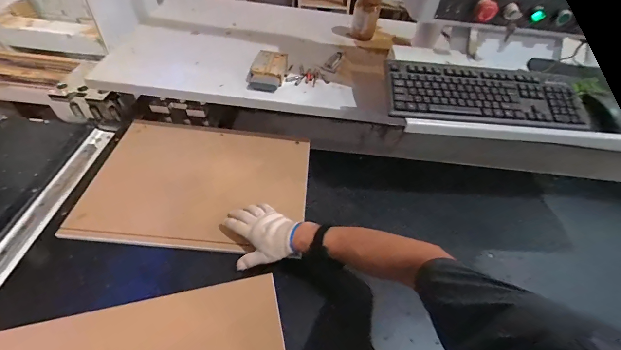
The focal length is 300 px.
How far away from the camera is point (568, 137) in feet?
2.132

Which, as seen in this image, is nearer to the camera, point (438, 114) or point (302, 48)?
point (438, 114)

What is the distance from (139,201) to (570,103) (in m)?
0.997

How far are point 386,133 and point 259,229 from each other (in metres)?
0.668

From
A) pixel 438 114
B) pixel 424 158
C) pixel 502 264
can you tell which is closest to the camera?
pixel 438 114

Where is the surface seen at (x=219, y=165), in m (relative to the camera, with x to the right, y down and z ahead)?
(-0.239, -0.024, 0.785)

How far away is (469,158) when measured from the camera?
98.9 centimetres

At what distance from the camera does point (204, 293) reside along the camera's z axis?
0.500 metres

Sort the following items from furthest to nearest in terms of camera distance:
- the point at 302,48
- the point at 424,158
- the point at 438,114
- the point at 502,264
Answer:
the point at 424,158, the point at 302,48, the point at 502,264, the point at 438,114

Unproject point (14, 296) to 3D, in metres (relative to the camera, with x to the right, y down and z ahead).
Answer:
(-0.551, 0.226, 0.555)

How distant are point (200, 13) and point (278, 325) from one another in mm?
1008

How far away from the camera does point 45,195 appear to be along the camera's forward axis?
70.9 centimetres

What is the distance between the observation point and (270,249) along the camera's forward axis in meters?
0.594

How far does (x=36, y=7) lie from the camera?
56.80 inches

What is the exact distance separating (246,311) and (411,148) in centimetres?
83.7

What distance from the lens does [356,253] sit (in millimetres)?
508

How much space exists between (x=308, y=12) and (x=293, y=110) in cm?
48.8

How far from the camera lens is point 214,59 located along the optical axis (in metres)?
0.850

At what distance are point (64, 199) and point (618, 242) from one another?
4.420 ft

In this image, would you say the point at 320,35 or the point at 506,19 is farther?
the point at 320,35

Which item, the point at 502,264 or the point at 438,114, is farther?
the point at 502,264

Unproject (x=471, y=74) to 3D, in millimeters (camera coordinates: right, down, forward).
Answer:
(353, -220, 652)

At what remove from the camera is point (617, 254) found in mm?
734
